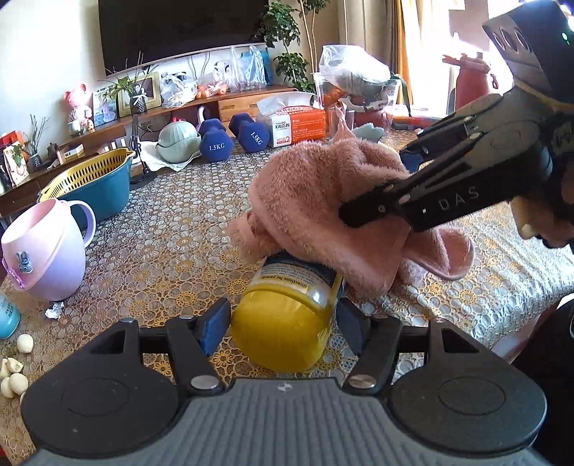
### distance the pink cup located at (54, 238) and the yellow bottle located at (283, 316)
23.5 centimeters

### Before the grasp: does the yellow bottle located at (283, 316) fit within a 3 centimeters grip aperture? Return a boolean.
false

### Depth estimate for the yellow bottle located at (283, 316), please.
12.5 centimeters

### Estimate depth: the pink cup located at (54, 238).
19.0 centimeters

